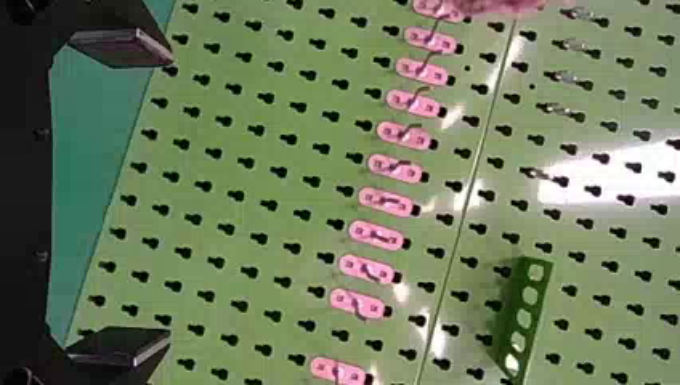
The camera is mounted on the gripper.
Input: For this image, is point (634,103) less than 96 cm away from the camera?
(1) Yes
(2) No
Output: 1
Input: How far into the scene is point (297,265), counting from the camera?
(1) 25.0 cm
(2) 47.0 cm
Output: 2
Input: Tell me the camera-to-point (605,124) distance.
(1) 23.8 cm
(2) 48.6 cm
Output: 2
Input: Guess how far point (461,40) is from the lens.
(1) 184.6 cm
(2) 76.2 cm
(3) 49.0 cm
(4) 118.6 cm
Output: 3
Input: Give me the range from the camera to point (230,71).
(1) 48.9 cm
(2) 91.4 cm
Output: 1
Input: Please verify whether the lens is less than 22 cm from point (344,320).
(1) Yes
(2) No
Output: 2
